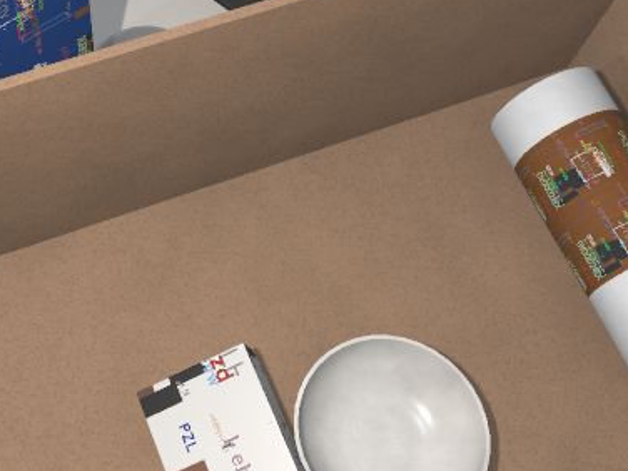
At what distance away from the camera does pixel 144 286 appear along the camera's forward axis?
0.734 metres

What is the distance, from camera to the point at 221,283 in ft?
2.445

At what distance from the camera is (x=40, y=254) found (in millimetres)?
732

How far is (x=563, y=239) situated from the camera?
75.6cm

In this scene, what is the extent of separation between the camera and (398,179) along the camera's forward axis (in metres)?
0.806

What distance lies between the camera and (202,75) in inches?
24.57
